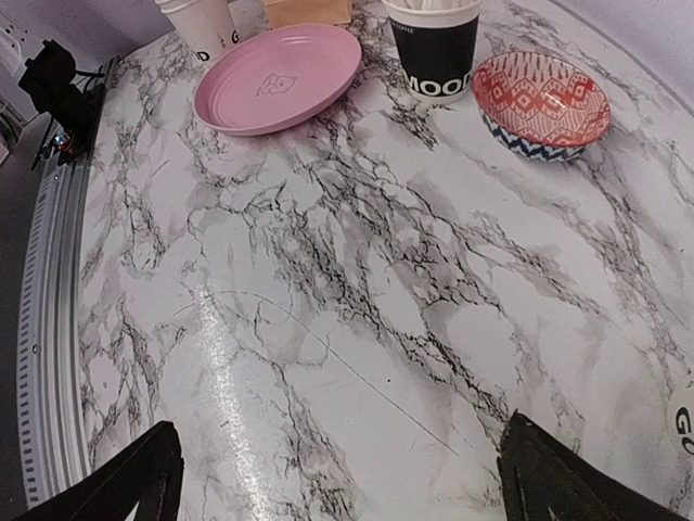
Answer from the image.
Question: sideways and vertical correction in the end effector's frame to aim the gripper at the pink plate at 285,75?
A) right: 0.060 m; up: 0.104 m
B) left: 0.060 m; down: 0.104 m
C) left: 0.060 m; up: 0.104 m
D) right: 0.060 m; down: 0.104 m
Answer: C

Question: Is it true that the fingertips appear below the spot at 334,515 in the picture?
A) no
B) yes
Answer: A

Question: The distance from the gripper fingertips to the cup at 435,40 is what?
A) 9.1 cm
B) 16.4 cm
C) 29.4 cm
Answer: C

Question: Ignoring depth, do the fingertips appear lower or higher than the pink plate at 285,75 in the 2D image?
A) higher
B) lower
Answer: B

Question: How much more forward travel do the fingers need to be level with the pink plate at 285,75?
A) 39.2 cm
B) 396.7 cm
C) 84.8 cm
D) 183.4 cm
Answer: A

